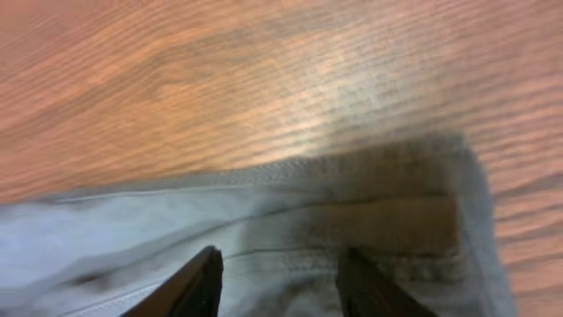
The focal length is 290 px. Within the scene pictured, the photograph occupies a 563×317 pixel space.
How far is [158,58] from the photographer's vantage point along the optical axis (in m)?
0.143

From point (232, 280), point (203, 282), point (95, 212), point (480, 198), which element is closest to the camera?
point (203, 282)

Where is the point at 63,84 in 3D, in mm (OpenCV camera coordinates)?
(-121, -41, 159)

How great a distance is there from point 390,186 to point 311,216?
0.035 m

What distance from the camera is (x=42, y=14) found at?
0.162m

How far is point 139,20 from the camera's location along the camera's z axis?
14.6 centimetres

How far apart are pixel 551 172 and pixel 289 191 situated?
9.8 centimetres

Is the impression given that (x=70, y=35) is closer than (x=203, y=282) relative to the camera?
No

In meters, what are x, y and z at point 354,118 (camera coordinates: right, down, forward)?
(0.032, -0.016, 0.120)

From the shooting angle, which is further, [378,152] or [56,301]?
[56,301]

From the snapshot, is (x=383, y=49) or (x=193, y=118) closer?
(x=383, y=49)

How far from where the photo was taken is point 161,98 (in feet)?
0.470

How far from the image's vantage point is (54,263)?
0.531 feet

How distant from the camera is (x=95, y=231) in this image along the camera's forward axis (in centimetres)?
15.5

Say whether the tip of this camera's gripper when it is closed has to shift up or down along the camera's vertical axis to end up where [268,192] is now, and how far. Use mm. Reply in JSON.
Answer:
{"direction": "up", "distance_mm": 19}

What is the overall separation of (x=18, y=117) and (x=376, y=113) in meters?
0.202

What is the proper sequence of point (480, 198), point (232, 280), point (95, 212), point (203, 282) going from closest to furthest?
1. point (203, 282)
2. point (480, 198)
3. point (232, 280)
4. point (95, 212)

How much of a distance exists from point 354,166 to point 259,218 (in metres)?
0.049

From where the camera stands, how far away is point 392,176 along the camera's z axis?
0.116 m

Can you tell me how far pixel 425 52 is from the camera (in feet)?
0.369

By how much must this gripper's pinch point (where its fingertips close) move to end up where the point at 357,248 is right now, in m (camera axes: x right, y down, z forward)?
(0.033, 0.004, 0.025)

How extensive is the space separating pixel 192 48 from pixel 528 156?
5.83 inches

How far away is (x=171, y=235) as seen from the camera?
14.3 cm

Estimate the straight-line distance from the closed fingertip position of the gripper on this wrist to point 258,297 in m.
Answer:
0.048

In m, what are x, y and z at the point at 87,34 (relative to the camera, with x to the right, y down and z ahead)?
(-0.105, -0.067, 0.155)

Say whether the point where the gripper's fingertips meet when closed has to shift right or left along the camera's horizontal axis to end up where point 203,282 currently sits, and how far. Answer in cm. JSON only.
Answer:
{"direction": "left", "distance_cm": 2.0}

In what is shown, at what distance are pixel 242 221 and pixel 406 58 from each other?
3.91 inches
